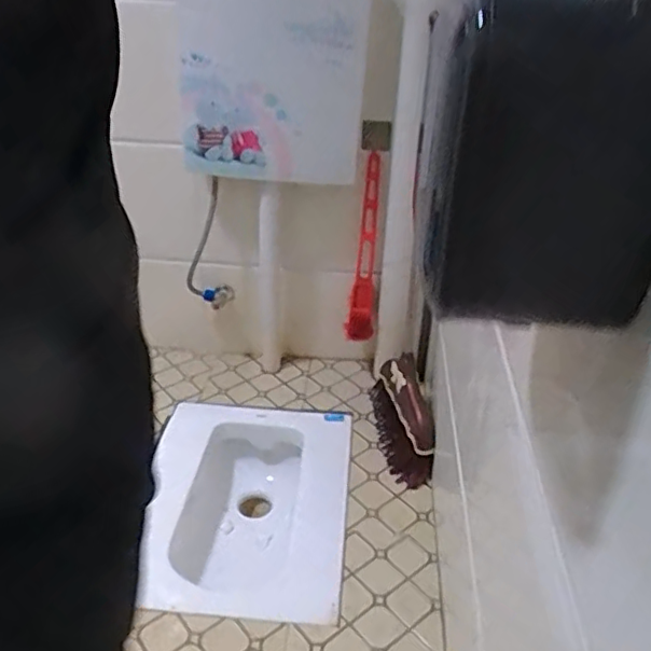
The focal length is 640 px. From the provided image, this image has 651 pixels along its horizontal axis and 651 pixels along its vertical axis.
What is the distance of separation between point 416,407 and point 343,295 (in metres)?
0.38

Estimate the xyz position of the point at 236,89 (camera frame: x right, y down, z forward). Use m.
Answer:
(-0.177, -0.468, 1.269)

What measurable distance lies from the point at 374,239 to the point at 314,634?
83.3 cm

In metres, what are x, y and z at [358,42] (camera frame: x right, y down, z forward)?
(0.059, -0.511, 1.154)

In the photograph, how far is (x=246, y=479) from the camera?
5.034 feet

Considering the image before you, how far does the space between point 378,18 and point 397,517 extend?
3.211 feet

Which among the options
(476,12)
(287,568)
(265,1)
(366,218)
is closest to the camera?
(476,12)

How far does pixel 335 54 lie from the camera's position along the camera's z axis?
1170 millimetres

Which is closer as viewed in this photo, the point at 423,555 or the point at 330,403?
the point at 423,555

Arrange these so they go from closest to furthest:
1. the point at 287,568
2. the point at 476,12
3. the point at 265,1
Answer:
the point at 476,12
the point at 265,1
the point at 287,568

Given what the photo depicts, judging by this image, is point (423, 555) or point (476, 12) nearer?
point (476, 12)

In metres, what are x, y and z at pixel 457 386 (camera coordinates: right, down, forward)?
(0.278, 0.128, 1.346)

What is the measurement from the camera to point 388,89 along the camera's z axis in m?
1.29

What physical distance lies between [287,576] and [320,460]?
27.4 centimetres

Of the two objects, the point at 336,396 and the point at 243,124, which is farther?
the point at 336,396

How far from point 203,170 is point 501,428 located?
82.6 centimetres

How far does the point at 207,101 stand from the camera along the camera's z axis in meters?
1.30

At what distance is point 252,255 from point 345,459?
1.742 feet

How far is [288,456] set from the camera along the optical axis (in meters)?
1.52

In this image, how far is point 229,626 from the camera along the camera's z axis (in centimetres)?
105.3

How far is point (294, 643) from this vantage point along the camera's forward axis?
1.03m

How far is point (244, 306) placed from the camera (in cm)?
163.7

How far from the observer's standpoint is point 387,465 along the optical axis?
1.39m
